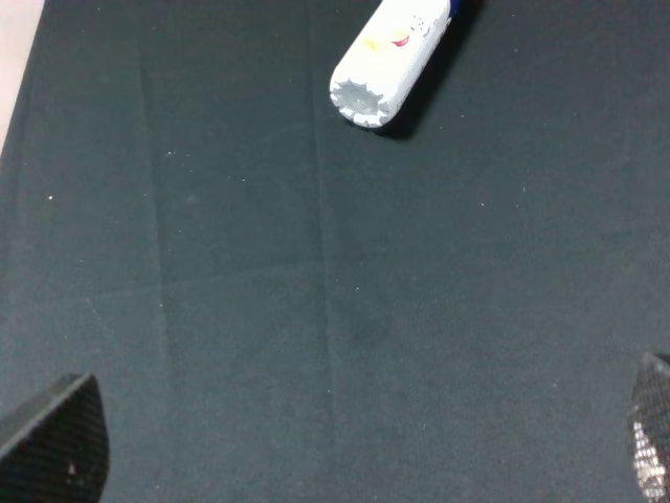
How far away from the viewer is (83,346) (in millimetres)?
358

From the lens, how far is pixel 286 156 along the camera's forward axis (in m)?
0.417

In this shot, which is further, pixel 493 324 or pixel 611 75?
pixel 611 75

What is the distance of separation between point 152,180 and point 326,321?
152 millimetres

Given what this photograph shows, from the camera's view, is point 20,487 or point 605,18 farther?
point 605,18

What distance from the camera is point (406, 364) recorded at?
344 millimetres

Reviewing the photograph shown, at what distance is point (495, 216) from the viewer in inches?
15.25

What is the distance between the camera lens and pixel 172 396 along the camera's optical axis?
13.43 inches

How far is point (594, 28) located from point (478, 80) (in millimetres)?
98

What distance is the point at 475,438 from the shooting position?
0.323 metres

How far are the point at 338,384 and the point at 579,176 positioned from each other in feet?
0.654

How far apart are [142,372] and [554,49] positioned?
1.144ft

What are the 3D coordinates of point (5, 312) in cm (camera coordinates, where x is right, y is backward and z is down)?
(-19.3, -37.1, 3.3)

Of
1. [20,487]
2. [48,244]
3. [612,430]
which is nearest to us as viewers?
[20,487]

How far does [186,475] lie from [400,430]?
0.360 ft

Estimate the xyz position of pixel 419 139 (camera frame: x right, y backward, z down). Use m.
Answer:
(0.052, -0.419, -0.076)

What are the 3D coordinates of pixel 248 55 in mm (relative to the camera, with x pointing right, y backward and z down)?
(-67, -465, -146)

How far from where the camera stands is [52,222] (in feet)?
1.312

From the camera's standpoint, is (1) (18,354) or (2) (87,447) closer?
(2) (87,447)

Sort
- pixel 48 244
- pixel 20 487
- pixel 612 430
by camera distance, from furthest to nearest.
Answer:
pixel 48 244 > pixel 612 430 > pixel 20 487

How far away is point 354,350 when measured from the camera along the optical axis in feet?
1.144

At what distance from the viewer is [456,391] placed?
33.5 cm

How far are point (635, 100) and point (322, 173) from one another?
21.4 cm
